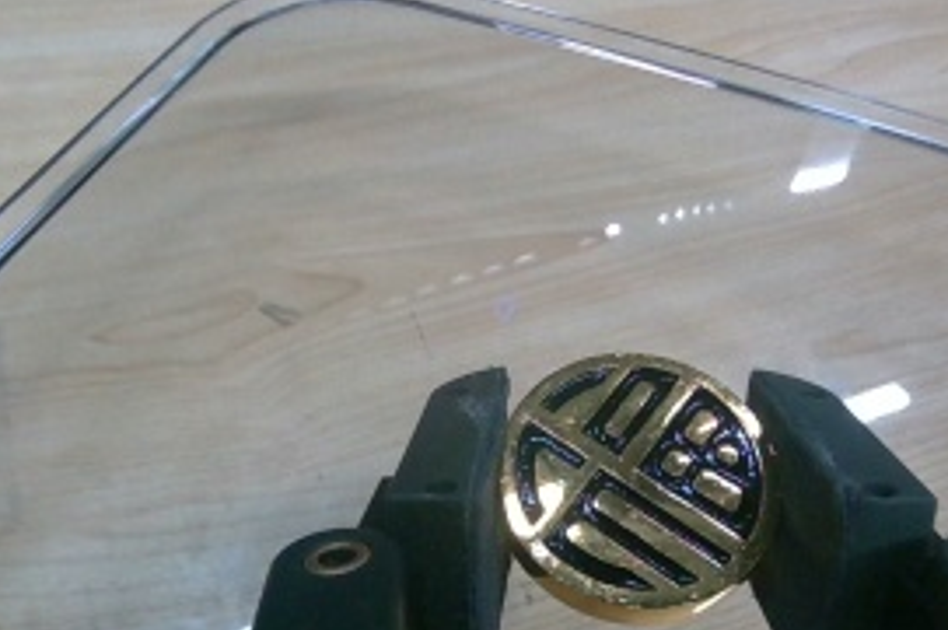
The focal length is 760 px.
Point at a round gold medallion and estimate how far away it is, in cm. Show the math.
Location: (631, 470)
Edges: (634, 355), (634, 621)
Span in the image = 621 - 355 = 266 px
Physical span ≈ 3.3 cm
Distance = focal length × physical span / span in the image = 760 × 3.3 / 266 = 9.4 cm
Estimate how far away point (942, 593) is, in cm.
6.9
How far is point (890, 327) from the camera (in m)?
0.213
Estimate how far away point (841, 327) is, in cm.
21.1
